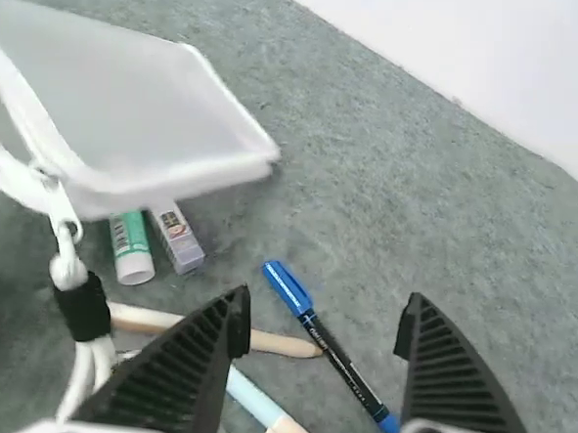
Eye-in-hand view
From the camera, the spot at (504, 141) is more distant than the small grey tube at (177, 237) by 6.8 inches.
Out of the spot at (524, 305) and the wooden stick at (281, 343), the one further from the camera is the spot at (524, 305).
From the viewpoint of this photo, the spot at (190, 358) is 3.8 inches away.
